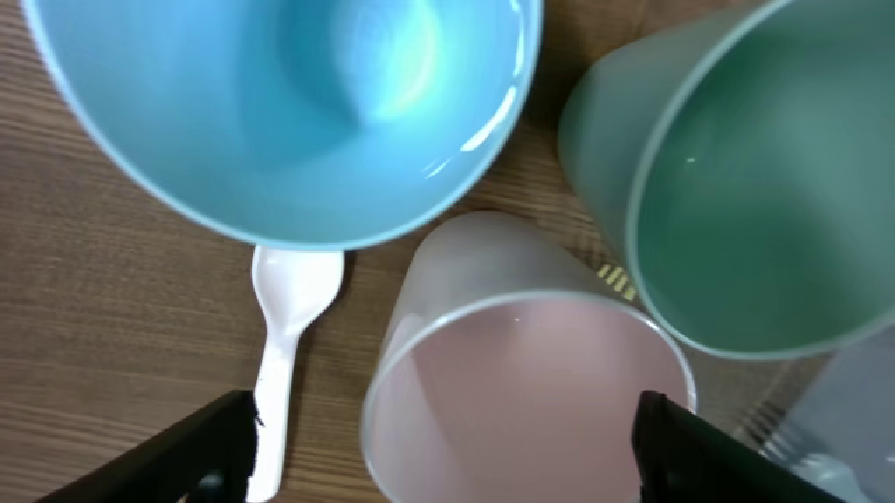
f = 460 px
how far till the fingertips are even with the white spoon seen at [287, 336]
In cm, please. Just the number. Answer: 7.4
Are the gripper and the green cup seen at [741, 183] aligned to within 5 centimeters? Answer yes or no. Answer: no
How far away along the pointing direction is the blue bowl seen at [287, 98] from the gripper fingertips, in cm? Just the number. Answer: 7.4
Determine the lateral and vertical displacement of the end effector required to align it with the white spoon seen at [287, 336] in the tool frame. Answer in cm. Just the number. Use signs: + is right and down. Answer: -6.2, 3.5
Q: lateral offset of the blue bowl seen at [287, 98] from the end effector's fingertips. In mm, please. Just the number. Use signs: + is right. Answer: -49
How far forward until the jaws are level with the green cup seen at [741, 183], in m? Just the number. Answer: 0.068
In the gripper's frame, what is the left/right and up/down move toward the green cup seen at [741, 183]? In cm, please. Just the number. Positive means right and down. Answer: 9.4, -2.9
